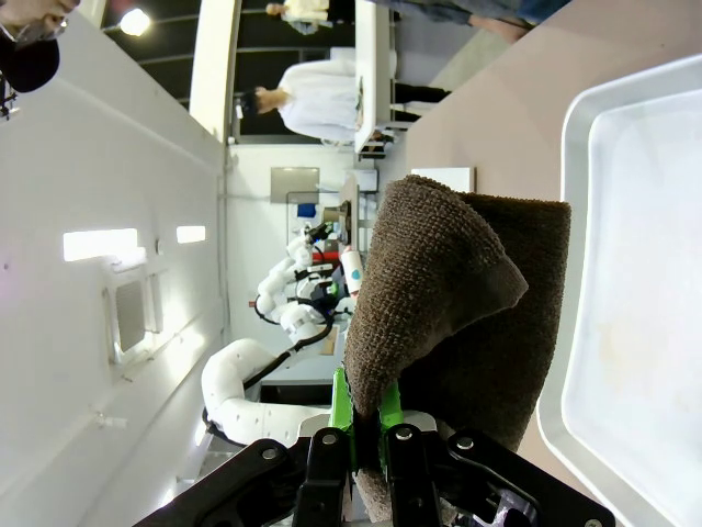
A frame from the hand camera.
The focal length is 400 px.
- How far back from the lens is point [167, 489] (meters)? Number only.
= 3.05
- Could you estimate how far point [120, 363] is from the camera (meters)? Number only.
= 2.60
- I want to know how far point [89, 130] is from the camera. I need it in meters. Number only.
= 2.20
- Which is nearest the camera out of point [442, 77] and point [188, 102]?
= point [442, 77]
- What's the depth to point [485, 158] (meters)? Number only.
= 0.59
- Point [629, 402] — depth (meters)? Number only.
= 0.28
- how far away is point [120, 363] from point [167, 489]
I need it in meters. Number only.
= 1.39
